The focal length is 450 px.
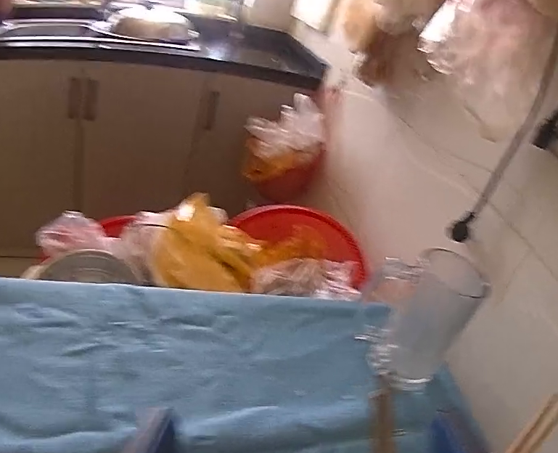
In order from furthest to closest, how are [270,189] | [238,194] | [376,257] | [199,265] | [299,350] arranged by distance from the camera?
[238,194] > [270,189] > [376,257] > [199,265] > [299,350]

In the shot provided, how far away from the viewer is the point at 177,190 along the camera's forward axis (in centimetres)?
145.9

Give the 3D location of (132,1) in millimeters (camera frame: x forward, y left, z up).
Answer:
(1365, 512, 800)

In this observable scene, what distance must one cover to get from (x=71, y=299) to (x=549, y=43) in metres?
0.696

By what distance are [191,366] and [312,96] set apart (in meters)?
1.106

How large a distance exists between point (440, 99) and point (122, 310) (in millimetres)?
658

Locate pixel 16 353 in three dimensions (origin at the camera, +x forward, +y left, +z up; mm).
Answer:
(376, 264, -114)

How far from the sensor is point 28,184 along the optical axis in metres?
1.313

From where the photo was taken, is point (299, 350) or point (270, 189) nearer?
point (299, 350)

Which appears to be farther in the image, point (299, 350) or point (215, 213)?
point (215, 213)

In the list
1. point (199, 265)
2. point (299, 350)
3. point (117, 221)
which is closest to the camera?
point (299, 350)

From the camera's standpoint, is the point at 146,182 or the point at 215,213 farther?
the point at 146,182

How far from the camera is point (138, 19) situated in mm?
1290

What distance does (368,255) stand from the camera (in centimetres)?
98.6

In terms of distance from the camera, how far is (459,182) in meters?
0.716

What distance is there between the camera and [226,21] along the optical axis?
165.5 centimetres

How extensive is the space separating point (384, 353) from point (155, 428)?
422mm

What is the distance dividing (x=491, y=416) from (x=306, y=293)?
40.5cm

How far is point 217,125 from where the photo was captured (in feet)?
4.479

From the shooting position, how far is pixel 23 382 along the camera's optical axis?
353 millimetres

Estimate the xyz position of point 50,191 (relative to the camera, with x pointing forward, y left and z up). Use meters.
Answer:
(1.347, 0.757, 0.140)

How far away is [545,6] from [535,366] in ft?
1.543

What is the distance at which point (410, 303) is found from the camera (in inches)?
17.57
